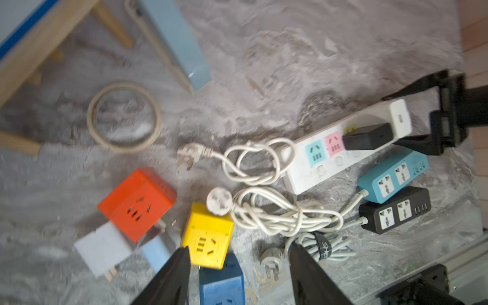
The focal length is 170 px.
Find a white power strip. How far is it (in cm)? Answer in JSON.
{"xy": [324, 161], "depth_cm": 29.8}
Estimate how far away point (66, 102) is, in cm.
23.2
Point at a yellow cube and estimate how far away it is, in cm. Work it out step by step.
Location: (207, 234)
Endpoints: (184, 230), (229, 243)
Apparent span = √((229 − 184)² + (243 − 230)²) = 47 px
True span ≈ 6.0 cm
Depth = focal length × true span / apparent span = 170 × 6.0 / 47 = 21.7 cm
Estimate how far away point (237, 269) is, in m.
0.24
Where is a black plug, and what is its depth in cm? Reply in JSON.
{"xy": [367, 136], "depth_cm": 26.3}
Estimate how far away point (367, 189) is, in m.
0.34
